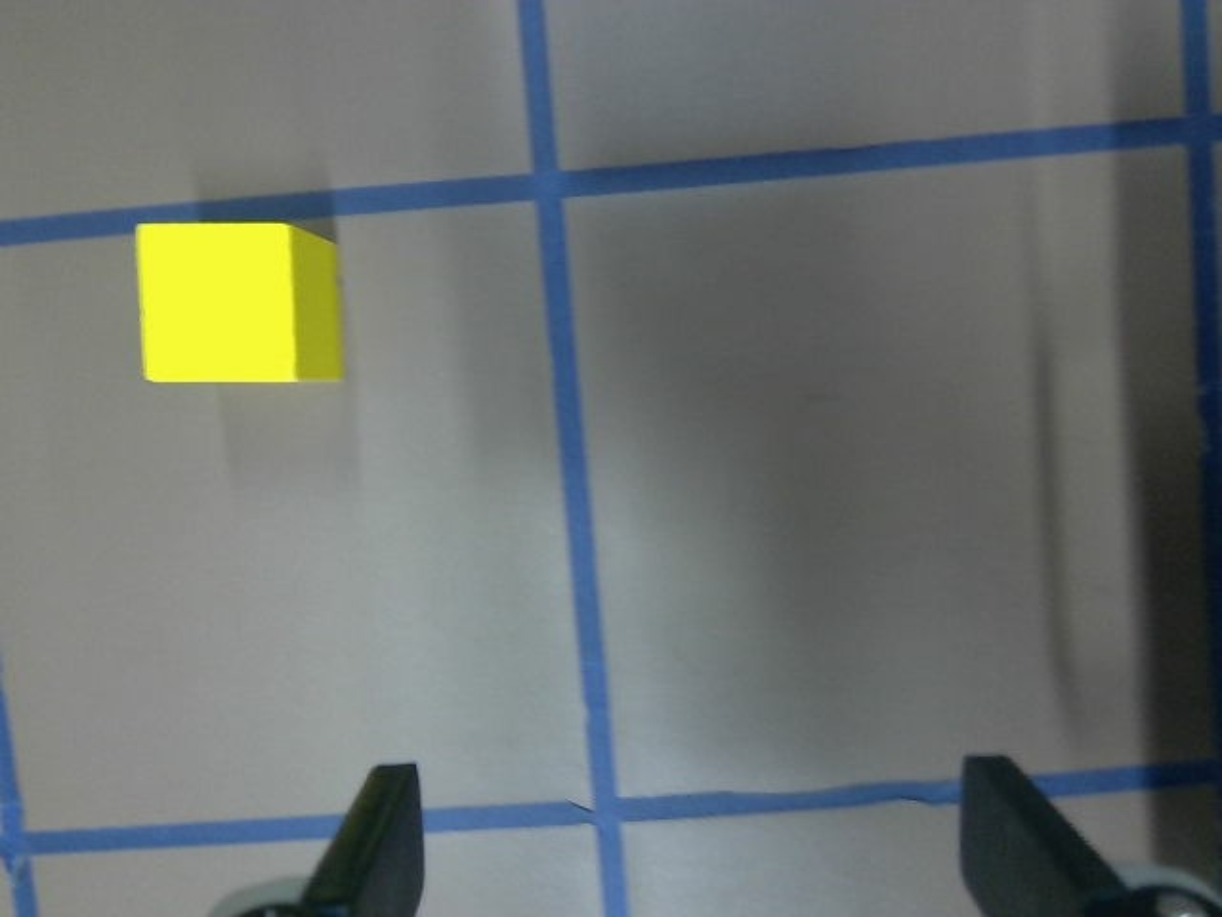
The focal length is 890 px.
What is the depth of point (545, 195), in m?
0.32
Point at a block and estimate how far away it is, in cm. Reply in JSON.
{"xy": [239, 297], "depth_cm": 28.7}
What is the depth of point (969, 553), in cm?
32.4
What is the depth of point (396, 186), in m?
0.32
